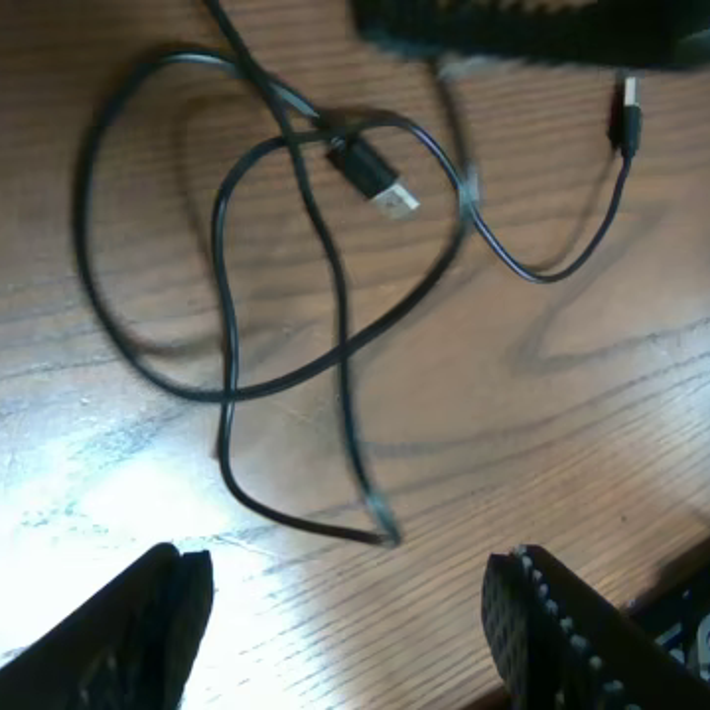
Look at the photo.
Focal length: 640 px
The small plug at 355,158 within 10 centimetres of the fingers' ends?

No

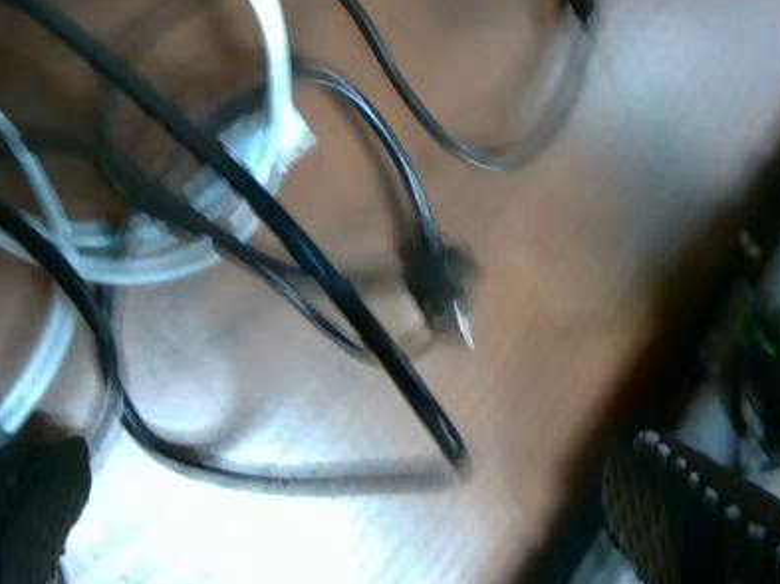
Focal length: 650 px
The small plug at 437,265 within 18 centimetres of the fingers' ends?

Yes

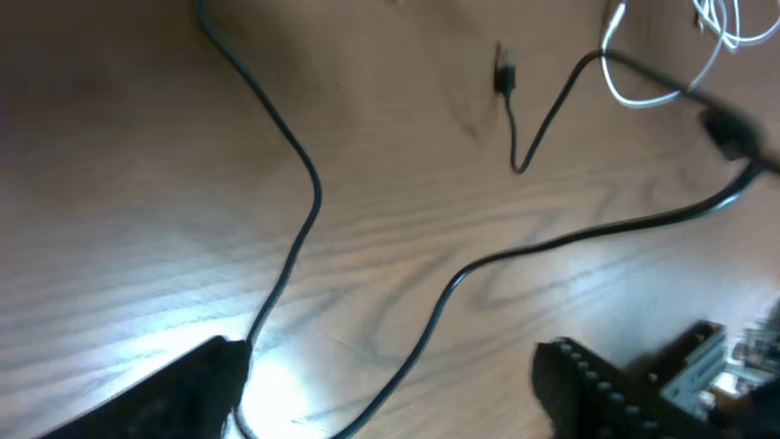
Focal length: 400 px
The small plug at 505,65 within 11 centimetres of the fingers' ends?

No

